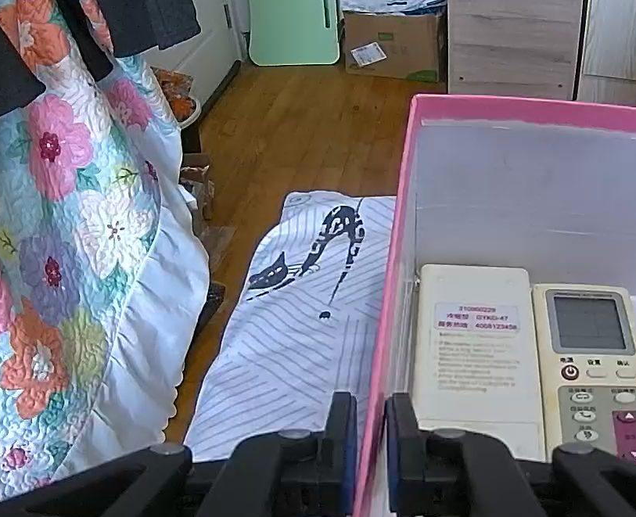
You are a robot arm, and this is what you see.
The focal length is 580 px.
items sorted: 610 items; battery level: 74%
Q: Is the grey screen seen at [589, 322] more remote from the camera than point [547, 71]?
A: no
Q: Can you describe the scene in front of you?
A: I see a room with a wooden floor, where a colorful floral quilt hangs on the left and a white striped cloth with a black cat design lies in the middle. On the right is a pink-rimmed container with a remote control and another pale device or panel inside. A cardboard box and a pale green object are in the background.
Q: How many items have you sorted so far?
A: I have sorted 610 items so far.
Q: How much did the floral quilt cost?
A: I can't tell what the quilt cost from what I see.
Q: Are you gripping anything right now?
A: No, my gripper doesn't appear to be holding anything.
Q: Distance of the grey screen seen at [589, 322] relative to point [37, 240] in cm?
A: 83.0 centimetres
Q: What distance is point [471, 464] from the camera at in cm?
A: 8.4 centimetres
